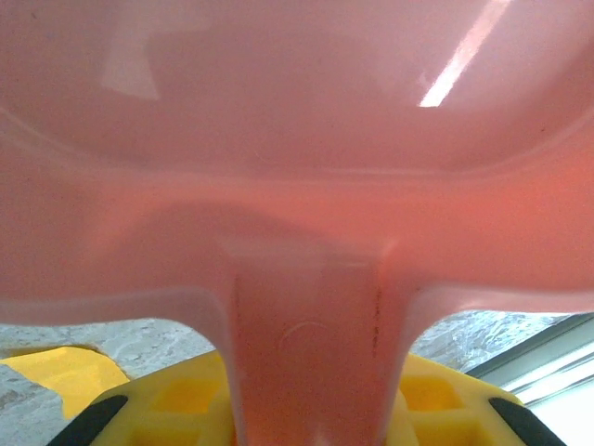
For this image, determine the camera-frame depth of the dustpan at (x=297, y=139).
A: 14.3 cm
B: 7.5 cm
B

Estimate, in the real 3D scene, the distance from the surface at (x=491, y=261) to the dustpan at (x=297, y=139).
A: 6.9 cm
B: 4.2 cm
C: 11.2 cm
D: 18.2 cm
B

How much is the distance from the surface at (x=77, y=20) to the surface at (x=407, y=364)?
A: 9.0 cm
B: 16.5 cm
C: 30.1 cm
A

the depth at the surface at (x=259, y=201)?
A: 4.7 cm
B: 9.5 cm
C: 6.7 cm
C

